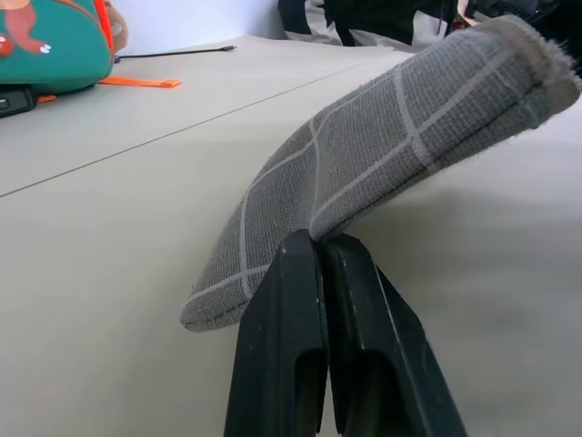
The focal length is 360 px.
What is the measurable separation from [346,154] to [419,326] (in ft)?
0.15

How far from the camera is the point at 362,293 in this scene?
6.5 centimetres

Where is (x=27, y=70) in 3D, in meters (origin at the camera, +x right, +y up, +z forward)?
(-0.263, 0.152, 0.360)

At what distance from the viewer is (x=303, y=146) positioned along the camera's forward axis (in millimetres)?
126

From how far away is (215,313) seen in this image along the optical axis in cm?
10.6

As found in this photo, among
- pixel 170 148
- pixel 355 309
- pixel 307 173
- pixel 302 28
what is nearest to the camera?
pixel 355 309

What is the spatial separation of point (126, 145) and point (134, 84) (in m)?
0.22

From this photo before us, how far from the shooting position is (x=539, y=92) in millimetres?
65

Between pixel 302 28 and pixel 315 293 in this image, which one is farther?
pixel 302 28

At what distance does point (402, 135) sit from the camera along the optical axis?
0.08 metres

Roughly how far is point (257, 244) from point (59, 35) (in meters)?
0.42

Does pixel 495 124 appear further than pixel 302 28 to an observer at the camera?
No

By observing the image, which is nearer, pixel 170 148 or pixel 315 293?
pixel 315 293

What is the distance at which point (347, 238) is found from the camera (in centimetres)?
7.7

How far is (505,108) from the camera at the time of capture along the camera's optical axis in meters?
0.07

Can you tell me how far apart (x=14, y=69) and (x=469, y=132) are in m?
0.43

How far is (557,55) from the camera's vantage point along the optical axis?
0.07 m

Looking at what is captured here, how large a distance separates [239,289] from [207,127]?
0.873 ft

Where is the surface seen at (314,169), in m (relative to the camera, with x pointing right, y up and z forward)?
(0.008, 0.016, 0.110)

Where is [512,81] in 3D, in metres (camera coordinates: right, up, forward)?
(0.041, 0.026, 0.065)

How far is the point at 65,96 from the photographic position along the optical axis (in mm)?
434

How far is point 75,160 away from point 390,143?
10.83 inches

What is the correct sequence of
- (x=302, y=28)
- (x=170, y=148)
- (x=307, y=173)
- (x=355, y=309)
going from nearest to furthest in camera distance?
1. (x=355, y=309)
2. (x=307, y=173)
3. (x=170, y=148)
4. (x=302, y=28)
